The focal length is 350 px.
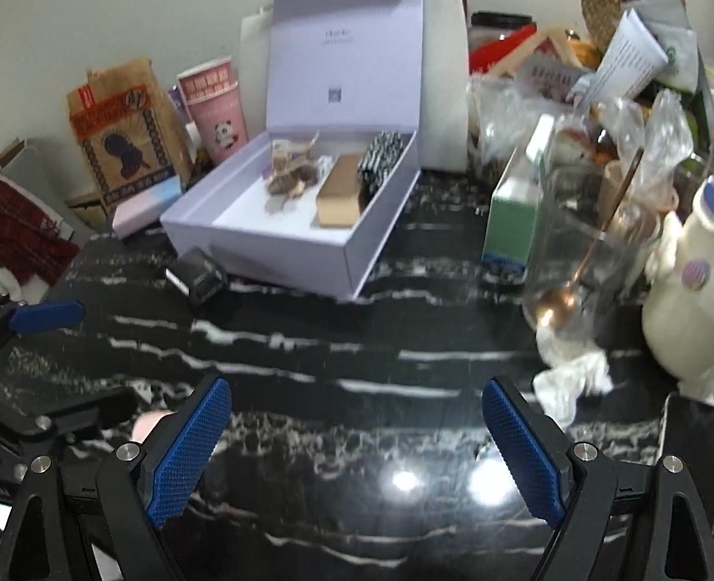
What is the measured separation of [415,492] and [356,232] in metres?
0.187

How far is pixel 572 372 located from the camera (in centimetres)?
19.2

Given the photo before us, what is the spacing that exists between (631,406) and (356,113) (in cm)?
42.4

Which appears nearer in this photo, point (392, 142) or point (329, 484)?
point (329, 484)

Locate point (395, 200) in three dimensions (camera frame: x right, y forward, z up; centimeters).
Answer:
(3.9, 34.2, 9.1)

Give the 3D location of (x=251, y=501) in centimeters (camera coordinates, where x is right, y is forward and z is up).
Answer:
(-6.6, 18.4, -13.4)

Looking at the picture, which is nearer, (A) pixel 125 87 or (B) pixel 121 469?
(B) pixel 121 469

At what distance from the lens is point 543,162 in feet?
0.735

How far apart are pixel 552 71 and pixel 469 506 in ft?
1.396

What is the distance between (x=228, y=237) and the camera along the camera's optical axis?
296 millimetres

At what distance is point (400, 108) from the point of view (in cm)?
37.5

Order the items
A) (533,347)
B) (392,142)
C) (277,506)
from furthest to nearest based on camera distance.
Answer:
(392,142) → (533,347) → (277,506)

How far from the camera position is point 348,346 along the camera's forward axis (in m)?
0.259

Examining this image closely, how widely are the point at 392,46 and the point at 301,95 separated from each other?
5.57 inches

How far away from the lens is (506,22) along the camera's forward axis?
384 millimetres

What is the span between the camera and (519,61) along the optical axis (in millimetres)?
296

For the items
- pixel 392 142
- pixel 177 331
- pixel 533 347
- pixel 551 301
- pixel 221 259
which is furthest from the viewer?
pixel 392 142

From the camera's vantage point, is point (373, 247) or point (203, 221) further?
point (203, 221)

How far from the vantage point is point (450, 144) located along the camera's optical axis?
378mm

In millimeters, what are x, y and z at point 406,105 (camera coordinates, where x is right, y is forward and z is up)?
(60, 371, 221)

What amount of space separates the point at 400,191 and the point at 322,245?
136 mm

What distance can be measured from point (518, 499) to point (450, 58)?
1.378 ft

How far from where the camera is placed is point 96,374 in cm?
26.4
